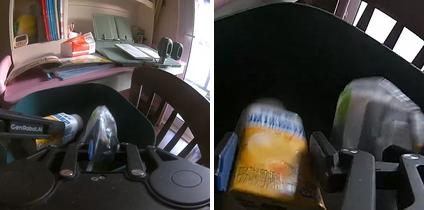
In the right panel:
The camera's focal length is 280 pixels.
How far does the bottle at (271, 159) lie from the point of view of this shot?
4.7 inches
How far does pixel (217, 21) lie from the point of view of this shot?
8.0 inches
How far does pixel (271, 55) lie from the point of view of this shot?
11.0 inches
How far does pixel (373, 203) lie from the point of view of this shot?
2.8 inches
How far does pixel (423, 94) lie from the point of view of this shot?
10.0 inches
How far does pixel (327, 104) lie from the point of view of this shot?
12.1 inches
